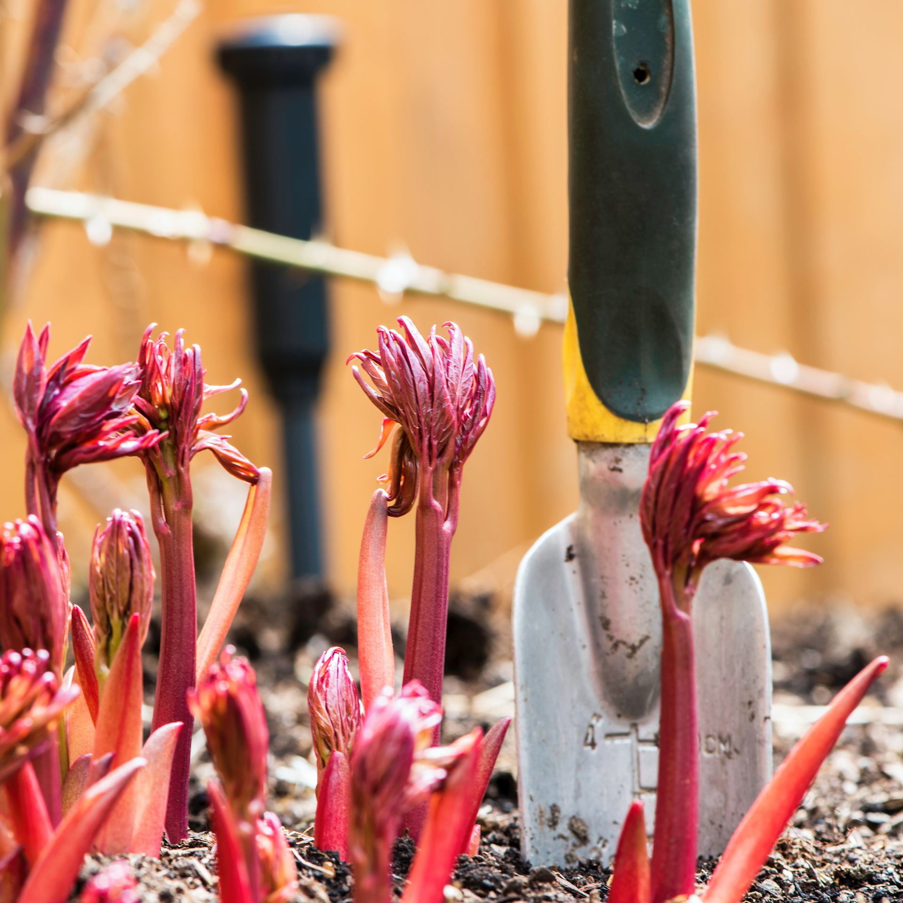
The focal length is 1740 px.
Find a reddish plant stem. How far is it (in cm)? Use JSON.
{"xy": [174, 629], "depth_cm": 51.1}
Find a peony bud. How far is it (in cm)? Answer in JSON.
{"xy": [70, 417], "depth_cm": 46.5}
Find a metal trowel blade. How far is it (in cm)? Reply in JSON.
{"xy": [622, 675], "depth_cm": 58.1}
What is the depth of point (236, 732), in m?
0.42
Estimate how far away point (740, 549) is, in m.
0.45
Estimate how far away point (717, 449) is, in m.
0.45
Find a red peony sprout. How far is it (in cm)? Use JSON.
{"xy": [174, 523], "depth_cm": 50.4}
